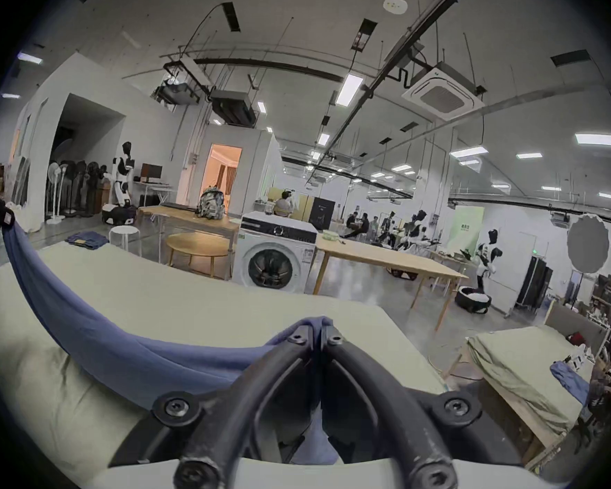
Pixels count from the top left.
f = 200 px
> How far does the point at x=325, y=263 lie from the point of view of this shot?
Depth: 161.2 centimeters.
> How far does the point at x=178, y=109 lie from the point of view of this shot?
Depth: 448.9 centimeters.
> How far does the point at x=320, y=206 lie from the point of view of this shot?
Depth: 809.5 centimeters.
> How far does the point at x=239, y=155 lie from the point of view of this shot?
Depth: 604.9 centimeters.
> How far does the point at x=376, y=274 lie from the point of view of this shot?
Depth: 404.8 centimeters.
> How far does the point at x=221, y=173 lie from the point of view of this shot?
Depth: 635.6 centimeters.
